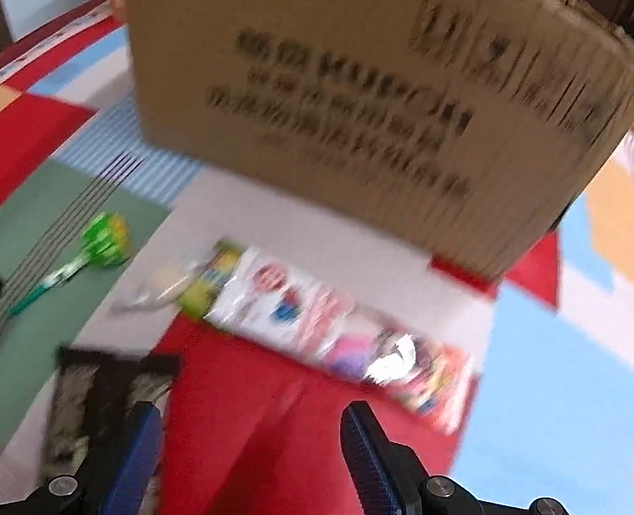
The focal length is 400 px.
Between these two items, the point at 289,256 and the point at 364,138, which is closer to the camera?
the point at 364,138

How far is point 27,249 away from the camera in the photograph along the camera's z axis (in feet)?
0.598

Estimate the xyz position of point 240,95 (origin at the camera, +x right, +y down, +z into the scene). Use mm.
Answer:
(-34, -79, 180)

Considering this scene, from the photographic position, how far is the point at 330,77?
0.157m

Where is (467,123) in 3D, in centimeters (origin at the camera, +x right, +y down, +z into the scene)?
(6.2, -5.5, 14.8)

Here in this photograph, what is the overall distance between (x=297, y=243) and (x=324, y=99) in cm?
7.9

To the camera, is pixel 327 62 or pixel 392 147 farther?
pixel 392 147

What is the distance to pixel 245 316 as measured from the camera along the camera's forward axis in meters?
0.169

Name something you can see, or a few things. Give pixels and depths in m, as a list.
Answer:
- dark packet [103, 391]: 0.139 m

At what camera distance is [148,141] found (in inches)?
9.43

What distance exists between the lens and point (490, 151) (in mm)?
154

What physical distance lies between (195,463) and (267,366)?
54mm

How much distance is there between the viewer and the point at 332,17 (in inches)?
5.26

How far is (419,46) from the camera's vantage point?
13.1 cm

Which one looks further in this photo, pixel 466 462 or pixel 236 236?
pixel 236 236

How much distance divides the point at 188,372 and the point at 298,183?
0.114 metres

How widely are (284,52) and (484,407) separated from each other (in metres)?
0.190

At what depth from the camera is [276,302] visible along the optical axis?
0.174 meters
